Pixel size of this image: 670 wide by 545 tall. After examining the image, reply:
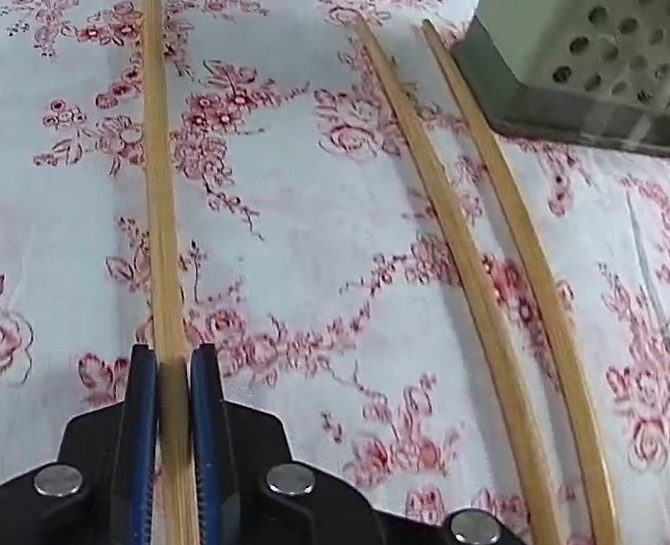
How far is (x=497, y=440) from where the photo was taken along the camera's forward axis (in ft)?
0.477

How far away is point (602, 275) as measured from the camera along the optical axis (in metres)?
0.195

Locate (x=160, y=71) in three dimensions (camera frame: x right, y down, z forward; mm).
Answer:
(-55, -66, 180)

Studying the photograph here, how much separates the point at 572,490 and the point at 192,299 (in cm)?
11.3

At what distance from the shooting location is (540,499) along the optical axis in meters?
0.138

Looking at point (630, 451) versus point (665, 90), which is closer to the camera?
point (630, 451)

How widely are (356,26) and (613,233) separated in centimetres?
13.3

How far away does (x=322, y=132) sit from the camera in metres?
0.189

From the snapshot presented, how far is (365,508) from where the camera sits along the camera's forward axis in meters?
0.074

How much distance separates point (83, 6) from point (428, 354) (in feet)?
0.557

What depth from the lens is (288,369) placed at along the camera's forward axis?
0.454 feet

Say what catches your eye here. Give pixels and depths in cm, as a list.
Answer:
- chopstick (162, 168): 15.6 cm

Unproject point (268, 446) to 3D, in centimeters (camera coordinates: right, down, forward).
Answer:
(-0.9, 2.7, 8.8)

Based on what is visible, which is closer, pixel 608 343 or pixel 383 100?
pixel 608 343

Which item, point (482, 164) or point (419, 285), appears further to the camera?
point (482, 164)

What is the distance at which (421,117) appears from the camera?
21.2cm

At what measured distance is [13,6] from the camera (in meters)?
0.181

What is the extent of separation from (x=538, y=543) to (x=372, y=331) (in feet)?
0.231
